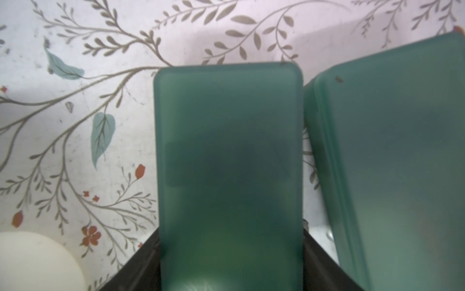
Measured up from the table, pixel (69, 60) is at 0.000 metres.
